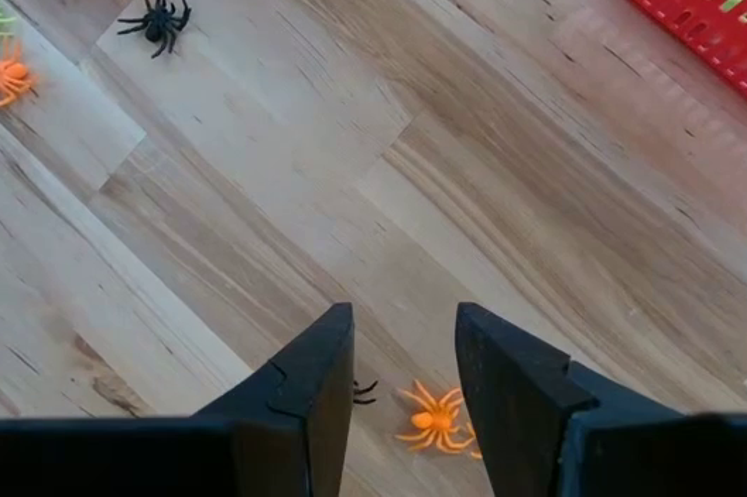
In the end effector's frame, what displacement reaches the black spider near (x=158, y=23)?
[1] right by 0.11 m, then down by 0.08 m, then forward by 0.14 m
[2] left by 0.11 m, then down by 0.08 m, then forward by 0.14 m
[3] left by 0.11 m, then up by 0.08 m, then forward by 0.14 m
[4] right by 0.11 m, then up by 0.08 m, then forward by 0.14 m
3
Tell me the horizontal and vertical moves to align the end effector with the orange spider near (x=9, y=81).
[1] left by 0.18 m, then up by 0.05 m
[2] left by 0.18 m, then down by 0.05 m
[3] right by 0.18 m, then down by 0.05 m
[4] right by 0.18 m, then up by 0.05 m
1
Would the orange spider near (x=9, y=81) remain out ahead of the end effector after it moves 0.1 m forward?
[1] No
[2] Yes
2
